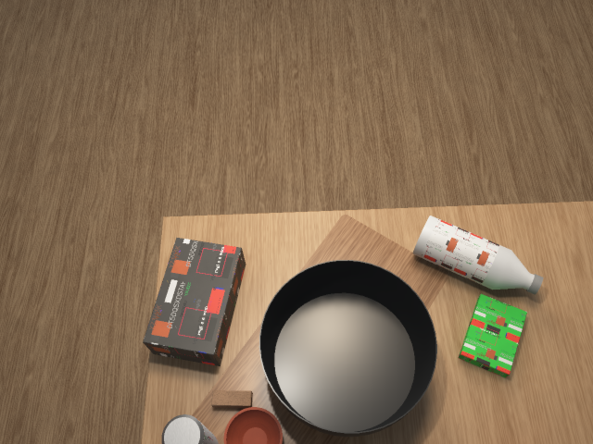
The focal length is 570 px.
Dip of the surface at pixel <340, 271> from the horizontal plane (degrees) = 85
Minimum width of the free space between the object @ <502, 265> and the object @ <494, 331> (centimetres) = 1.3
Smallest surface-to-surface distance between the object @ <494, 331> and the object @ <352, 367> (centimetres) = 5.8
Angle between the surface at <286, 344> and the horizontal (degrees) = 0
